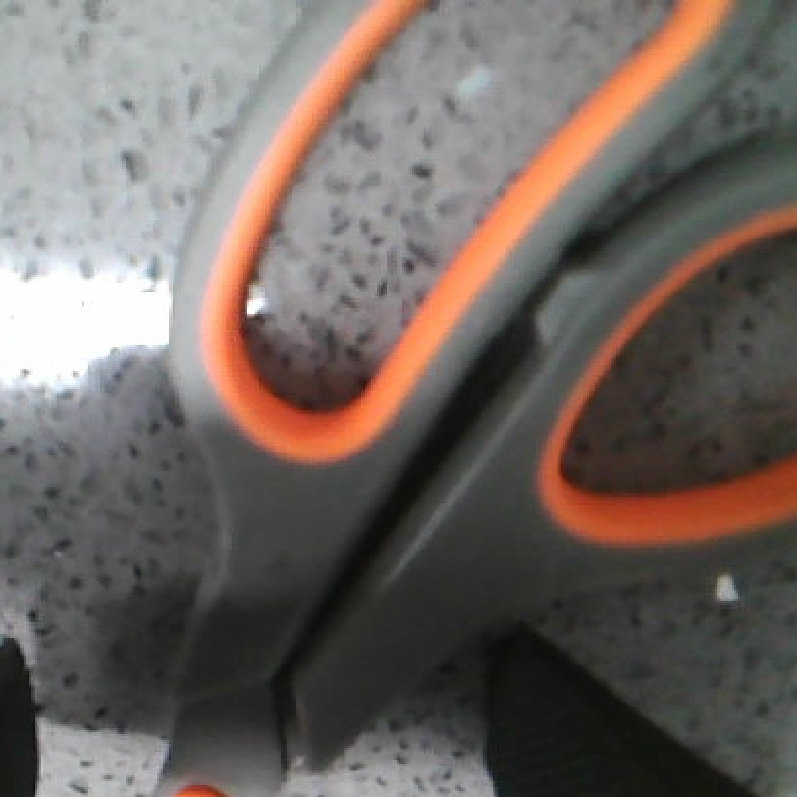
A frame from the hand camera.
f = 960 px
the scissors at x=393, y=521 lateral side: right
